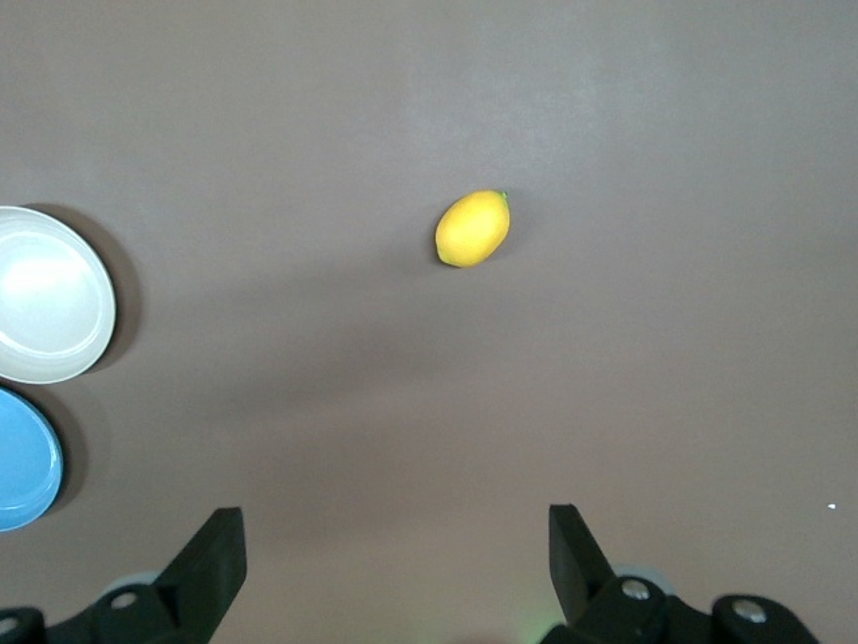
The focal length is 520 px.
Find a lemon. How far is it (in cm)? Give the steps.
Pixel: (472, 231)
Edges: (437, 228), (508, 228)
Apparent size = 508 - 437 = 71 px
Actual size ≈ 7.1 cm
Distance = focal length * actual size / apparent size = 520 * 7.1 / 71 = 52.0 cm
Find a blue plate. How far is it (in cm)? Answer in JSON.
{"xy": [31, 455], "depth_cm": 61.7}
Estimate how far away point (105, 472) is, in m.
0.638
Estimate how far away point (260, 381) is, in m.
0.606
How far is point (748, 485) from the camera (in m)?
0.627
